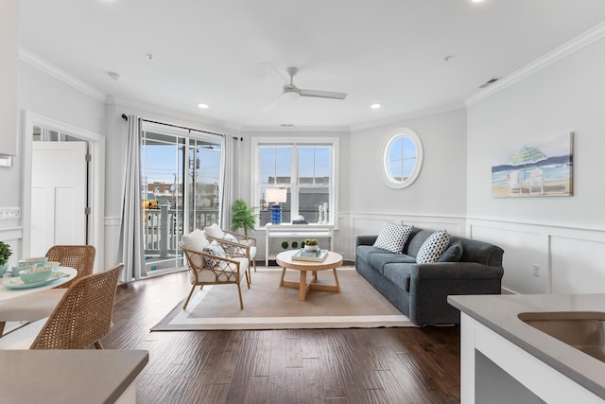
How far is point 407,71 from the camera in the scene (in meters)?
3.17

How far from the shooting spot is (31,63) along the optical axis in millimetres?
2867

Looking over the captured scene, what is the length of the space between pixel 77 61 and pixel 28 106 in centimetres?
66

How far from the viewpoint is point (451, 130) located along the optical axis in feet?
14.0

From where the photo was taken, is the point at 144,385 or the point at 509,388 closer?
the point at 509,388

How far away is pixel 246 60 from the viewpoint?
293 centimetres

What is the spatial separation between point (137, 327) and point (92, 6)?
2.74m

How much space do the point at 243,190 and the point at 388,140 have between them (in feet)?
9.57

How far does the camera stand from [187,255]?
3000mm

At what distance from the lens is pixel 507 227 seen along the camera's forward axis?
3406mm

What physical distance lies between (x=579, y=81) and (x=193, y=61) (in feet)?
12.3

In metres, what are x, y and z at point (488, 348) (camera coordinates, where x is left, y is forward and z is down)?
(-0.57, 0.86, 0.45)

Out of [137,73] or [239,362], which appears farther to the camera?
[137,73]

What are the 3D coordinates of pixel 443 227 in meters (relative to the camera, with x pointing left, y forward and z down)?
(-2.19, 4.34, 0.39)

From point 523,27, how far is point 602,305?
2.44 meters

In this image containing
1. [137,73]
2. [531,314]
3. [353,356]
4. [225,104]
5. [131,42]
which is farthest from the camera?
[225,104]

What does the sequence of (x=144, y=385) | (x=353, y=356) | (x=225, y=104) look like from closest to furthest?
(x=144, y=385) < (x=353, y=356) < (x=225, y=104)

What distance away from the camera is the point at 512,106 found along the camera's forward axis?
10.9 ft

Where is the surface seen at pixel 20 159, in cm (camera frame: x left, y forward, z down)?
(283, 282, -43)

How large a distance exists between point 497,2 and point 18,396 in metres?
3.08

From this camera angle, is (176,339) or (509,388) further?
(176,339)

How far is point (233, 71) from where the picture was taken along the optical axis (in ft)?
10.4

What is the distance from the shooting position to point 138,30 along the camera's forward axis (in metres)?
2.43
